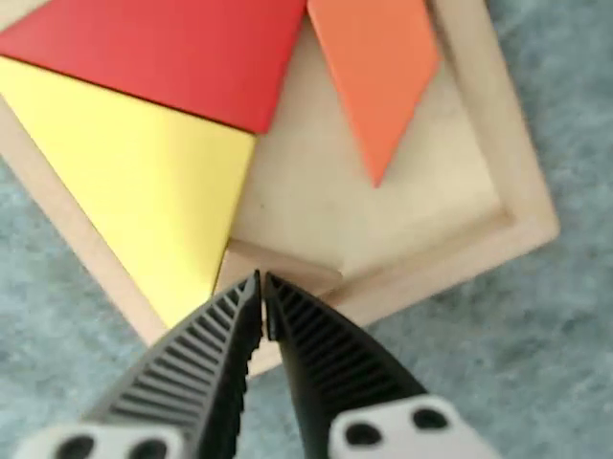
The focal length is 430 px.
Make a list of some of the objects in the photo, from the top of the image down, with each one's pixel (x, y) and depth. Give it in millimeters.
1. orange parallelogram block: [381, 55]; 100 mm
2. red triangle block: [225, 61]; 102 mm
3. yellow triangle block: [161, 185]; 112 mm
4. wooden puzzle tray: [464, 194]; 121 mm

